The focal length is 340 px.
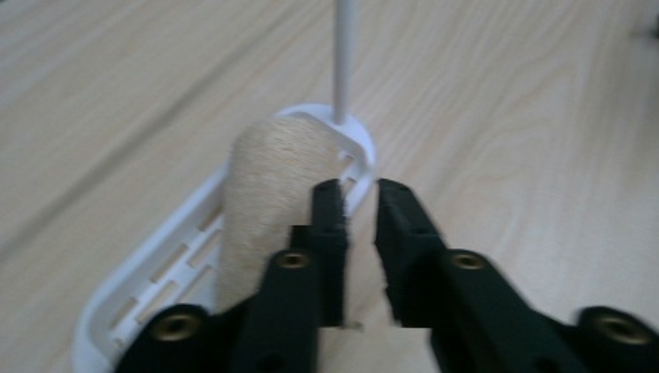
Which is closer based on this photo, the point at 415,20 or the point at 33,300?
the point at 33,300

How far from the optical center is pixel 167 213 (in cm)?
17.5

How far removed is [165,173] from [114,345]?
0.09m

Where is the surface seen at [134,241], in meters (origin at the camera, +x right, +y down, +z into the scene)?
(-0.098, 0.028, 0.169)

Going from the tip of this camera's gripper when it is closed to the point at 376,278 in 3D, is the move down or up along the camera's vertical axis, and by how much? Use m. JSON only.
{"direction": "down", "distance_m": 0.037}

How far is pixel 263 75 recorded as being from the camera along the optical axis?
0.22 meters

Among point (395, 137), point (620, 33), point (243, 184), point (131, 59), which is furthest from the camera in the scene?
point (620, 33)

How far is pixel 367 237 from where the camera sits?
0.17m

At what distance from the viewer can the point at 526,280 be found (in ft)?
0.54

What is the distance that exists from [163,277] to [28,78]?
0.17m

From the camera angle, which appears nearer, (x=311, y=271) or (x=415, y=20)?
(x=311, y=271)

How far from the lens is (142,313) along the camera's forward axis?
0.15 m

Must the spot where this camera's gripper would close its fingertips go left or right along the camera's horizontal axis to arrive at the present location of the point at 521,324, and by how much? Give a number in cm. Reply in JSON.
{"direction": "right", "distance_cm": 2.2}

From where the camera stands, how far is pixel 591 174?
0.19 meters

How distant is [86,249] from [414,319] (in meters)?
0.17

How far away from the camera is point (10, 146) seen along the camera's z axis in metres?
0.19

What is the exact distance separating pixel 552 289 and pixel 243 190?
153 mm

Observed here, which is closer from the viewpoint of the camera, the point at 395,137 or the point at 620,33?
the point at 395,137

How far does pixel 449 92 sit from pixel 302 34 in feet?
0.35

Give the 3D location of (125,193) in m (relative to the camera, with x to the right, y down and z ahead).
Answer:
(-0.110, 0.004, 0.180)

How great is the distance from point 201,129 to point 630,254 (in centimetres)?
24.1

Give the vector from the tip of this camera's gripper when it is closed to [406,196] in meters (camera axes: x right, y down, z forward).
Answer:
(0.012, -0.005, -0.018)

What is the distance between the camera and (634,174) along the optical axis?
19.2 cm

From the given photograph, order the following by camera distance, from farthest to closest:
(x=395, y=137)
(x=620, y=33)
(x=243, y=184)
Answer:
1. (x=620, y=33)
2. (x=395, y=137)
3. (x=243, y=184)

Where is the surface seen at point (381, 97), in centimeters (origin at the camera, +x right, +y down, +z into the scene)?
(3.2, -5.6, 21.2)

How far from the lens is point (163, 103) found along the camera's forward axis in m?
0.21

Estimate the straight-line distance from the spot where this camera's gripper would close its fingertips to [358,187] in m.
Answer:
0.07
